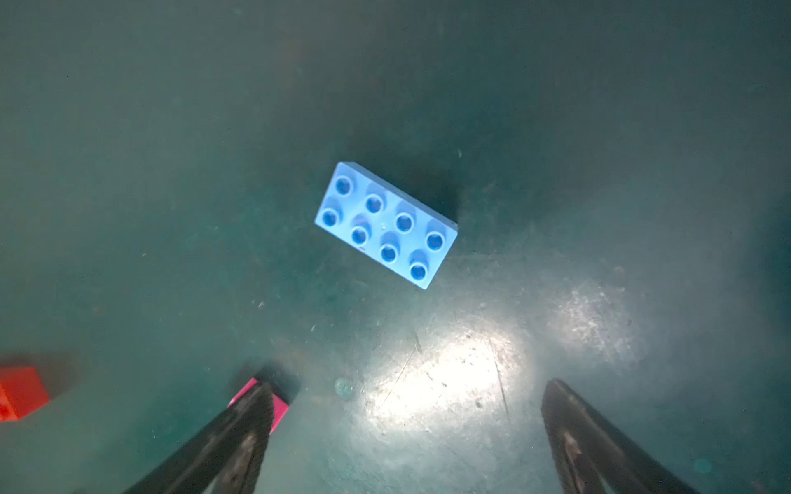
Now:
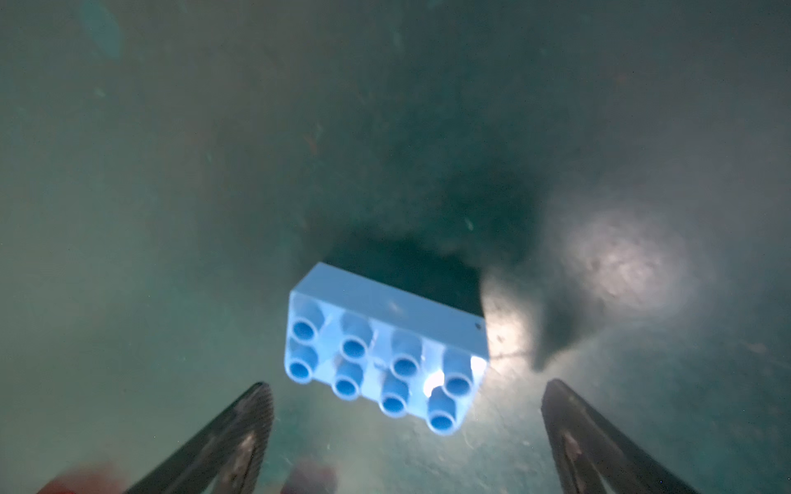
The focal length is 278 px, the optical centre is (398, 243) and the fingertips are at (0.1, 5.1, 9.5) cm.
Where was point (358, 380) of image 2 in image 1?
[368, 233]
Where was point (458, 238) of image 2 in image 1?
[450, 162]
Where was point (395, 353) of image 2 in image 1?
[398, 214]
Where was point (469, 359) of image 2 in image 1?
[445, 227]
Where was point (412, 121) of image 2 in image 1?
[439, 79]
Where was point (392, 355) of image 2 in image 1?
[397, 215]
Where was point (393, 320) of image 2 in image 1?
[400, 195]
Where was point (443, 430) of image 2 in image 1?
[419, 279]
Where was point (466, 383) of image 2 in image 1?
[440, 240]
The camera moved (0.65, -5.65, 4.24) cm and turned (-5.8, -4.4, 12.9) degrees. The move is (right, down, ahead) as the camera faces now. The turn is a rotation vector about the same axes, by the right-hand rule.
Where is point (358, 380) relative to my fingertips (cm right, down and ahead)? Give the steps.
In image 1: (368, 233)
Lens distortion: small
Without the rotation = (368, 233) rotated by (5.8, 4.4, -12.9) degrees = (385, 210)
Shift in y = 210 - 380 = -170 px
Pixels from centre = 210 - 243 = -33 px
Depth = (focal length × move down - pixels from centre × move ahead) / shift = (278 × (-5.65) - (-33) × 4.24) / (-170) = (-1570.7 - (-139.92)) / (-170) = -1430.78 / (-170) = 8.4 cm
Right of the camera ≈ -1.2 cm
Down from the camera ≈ 3.9 cm
From the fingertips = (right, down, depth) - fingertips = (-1.2, 3.9, 8.4) - (0.1, 5.1, 9.5) = (-1.3, -1.2, -1.1) cm
Between the fingers? maybe
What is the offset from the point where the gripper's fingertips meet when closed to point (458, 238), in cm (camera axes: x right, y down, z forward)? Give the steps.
In image 1: (450, 162)
Lens distortion: small
Without the rotation = (450, 162) rotated by (5.8, 4.4, -12.9) degrees = (451, 116)
Shift in y = 116 - 238 = -122 px
Pixels from centre = 116 - 243 = -127 px
Depth = (focal length × move down - pixels from centre × move ahead) / shift = (278 × (-5.65) - (-127) × 4.24) / (-122) = (-1570.7 - (-538.48)) / (-122) = -1032.22 / (-122) = 8.5 cm
Right of the camera = (x - centre x) × depth / focal length = (458 - 398) × 8.5 / 278 = 1.8 cm
Down from the camera = (y - centre y) × depth / focal length = (238 - 243) × 8.5 / 278 = -0.2 cm
From the fingertips = (right, down, depth) - fingertips = (1.8, -0.2, 8.5) - (0.1, 5.1, 9.5) = (1.7, -5.3, -1.0) cm
Between the fingers? no
